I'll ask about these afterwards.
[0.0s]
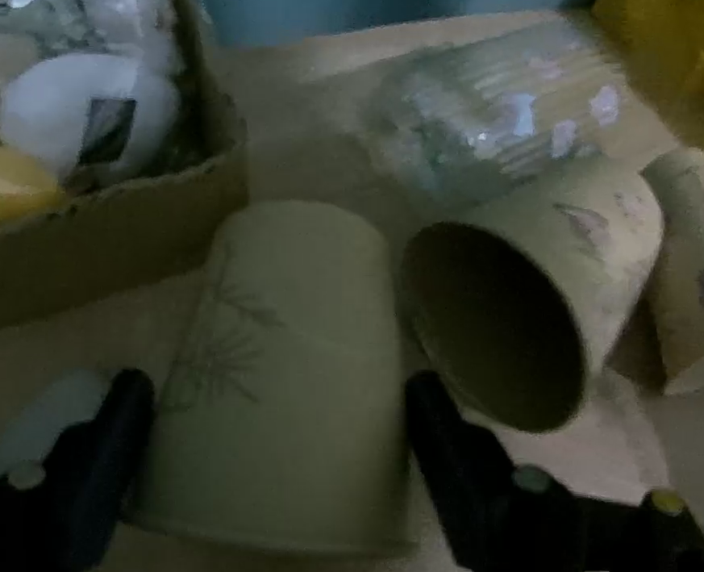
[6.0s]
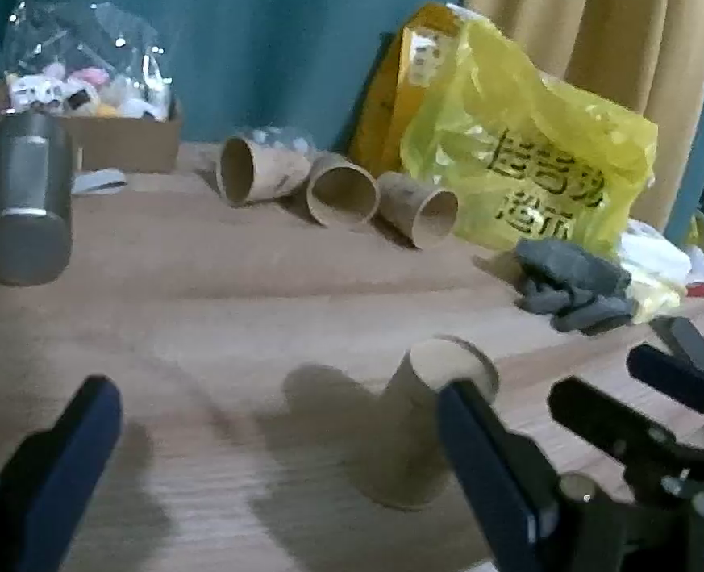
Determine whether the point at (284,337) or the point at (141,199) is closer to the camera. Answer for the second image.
the point at (284,337)

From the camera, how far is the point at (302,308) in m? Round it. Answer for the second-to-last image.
about 0.11 m

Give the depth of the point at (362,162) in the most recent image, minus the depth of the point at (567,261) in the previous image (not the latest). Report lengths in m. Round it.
0.59 m

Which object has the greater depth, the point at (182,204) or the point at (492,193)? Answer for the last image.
the point at (492,193)

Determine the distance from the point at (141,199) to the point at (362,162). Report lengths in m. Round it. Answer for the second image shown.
about 0.35 m

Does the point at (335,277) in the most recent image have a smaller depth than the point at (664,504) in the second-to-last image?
no

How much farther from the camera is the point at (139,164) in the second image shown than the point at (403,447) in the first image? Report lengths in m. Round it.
0.39 m

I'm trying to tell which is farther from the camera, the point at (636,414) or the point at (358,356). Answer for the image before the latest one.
the point at (636,414)

